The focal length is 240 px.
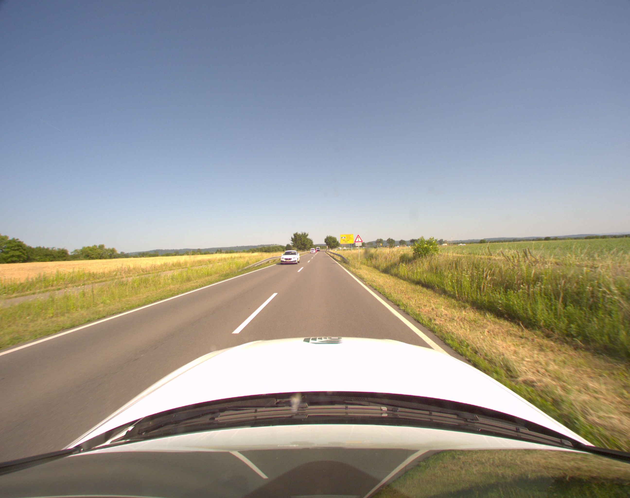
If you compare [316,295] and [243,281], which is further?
[243,281]

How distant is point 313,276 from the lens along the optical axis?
1346 centimetres

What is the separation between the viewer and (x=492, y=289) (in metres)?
5.86

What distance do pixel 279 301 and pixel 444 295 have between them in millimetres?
5269

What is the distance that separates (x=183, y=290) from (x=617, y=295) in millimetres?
11842

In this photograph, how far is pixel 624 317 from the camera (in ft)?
12.6

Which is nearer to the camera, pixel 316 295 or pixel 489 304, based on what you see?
pixel 489 304

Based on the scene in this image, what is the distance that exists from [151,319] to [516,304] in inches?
325

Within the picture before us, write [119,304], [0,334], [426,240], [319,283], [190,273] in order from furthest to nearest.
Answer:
[190,273] > [426,240] > [319,283] > [119,304] > [0,334]

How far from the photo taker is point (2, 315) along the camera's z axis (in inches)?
248

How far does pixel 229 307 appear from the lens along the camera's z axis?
21.1 feet

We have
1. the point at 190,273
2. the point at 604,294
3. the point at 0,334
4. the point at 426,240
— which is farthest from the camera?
the point at 190,273

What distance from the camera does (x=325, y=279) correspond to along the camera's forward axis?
474 inches

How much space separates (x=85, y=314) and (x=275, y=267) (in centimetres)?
1521

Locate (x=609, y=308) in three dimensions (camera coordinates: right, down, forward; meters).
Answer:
(5.04, 1.04, 4.09)

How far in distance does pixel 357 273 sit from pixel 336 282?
3.56m

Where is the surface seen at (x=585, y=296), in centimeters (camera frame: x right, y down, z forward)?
(524, 95, 465)

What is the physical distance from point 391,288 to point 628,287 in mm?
5423

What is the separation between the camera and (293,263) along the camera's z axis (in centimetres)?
2547

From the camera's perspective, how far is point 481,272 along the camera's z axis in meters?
6.97

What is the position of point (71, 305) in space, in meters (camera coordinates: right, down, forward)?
(-7.34, 1.67, 6.96)

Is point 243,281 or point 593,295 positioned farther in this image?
point 243,281

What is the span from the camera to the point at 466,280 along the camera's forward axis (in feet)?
23.7
